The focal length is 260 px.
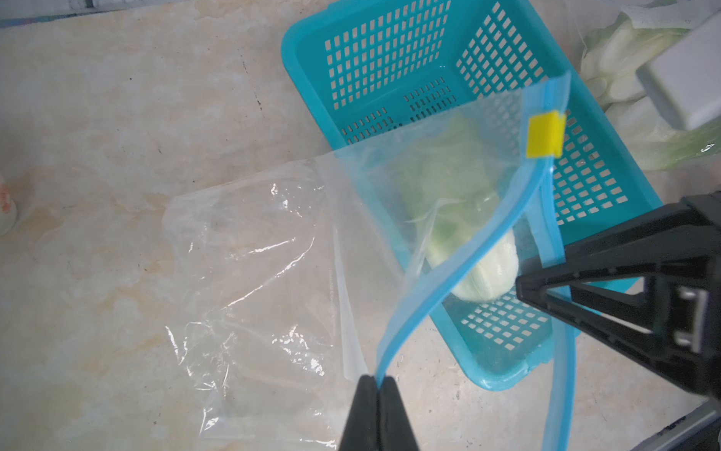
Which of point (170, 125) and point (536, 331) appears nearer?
point (536, 331)

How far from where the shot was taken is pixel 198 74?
33.5cm

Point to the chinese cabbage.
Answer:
(486, 273)

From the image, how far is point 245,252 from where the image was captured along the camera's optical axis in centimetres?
29.3

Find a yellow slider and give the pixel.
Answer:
[544,134]

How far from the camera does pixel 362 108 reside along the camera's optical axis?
13.55 inches

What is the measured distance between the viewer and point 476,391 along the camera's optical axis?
0.292 metres

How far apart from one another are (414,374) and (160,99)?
16.84 inches

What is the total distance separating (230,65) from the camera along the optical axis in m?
0.342

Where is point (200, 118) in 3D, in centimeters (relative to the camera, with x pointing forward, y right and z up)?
(32.4, -19.3, 12.0)

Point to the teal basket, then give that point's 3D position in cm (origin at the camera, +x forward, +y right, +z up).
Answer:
(391,43), at (29.8, 3.6, 19.0)

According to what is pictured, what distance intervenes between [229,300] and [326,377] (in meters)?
0.132

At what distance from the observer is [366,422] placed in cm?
6.8

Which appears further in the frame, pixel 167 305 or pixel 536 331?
pixel 167 305

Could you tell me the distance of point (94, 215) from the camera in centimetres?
28.9

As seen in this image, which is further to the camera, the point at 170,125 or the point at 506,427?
the point at 170,125

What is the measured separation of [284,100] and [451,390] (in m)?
0.390

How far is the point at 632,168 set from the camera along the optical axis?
0.252m

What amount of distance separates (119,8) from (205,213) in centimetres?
26.2

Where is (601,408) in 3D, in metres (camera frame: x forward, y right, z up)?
(0.304, 0.306, -0.217)
